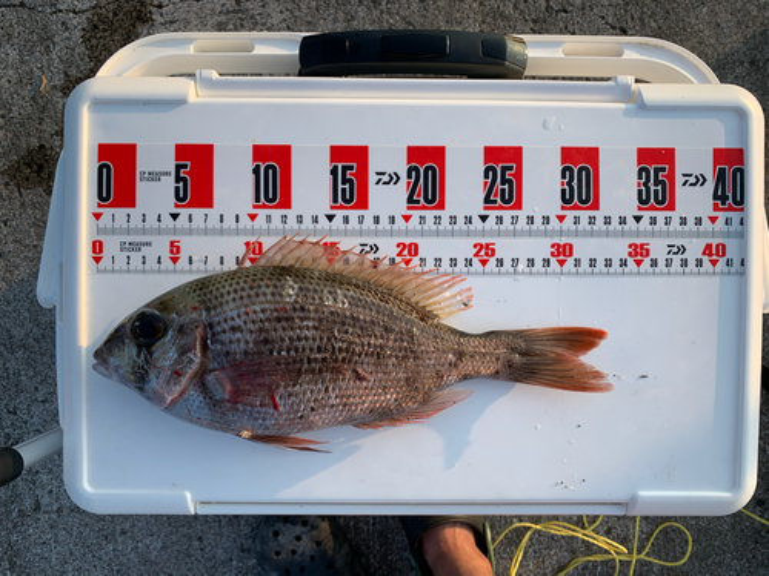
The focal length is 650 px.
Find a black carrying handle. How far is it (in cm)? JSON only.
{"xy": [412, 54], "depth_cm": 41.9}
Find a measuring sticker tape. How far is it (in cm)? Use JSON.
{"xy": [425, 208], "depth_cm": 42.5}
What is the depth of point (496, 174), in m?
0.425
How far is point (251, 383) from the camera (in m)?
0.374
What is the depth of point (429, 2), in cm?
52.1
